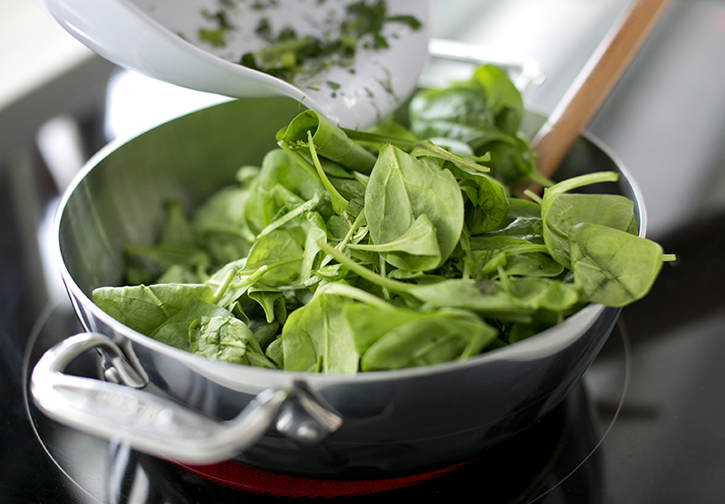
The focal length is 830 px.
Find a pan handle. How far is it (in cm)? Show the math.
Location: (160, 411)
Opposite edges: (30, 384), (337, 428)
Size in the image = √((337 - 30)² + (428 - 384)²) = 310 px
Real size ≈ 11.7 cm
Depth = focal length · real size / size in the image = 830 · 11.7 / 310 = 31.3 cm
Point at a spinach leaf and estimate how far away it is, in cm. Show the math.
Location: (429, 341)
Opposite edges: (362, 357), (496, 330)
Size in the image = √((496 - 362)² + (357 - 330)²) = 137 px
Real size ≈ 5.5 cm
Depth = focal length · real size / size in the image = 830 · 5.5 / 137 = 33.3 cm
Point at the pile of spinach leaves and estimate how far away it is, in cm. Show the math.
Location: (383, 247)
Opposite edges: (93, 293), (628, 207)
Size in the image = √((628 - 93)² + (293 - 207)²) = 542 px
Real size ≈ 26.7 cm
Depth = focal length · real size / size in the image = 830 · 26.7 / 542 = 40.9 cm
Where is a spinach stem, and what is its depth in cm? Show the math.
Location: (365, 270)
Opposite edges: (317, 245), (410, 293)
Size in the image = √((410 - 317)² + (293 - 245)²) = 105 px
Real size ≈ 4.7 cm
Depth = focal length · real size / size in the image = 830 · 4.7 / 105 = 37.2 cm
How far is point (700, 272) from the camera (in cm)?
54.0
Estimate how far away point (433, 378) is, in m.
0.323
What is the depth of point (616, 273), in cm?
37.3
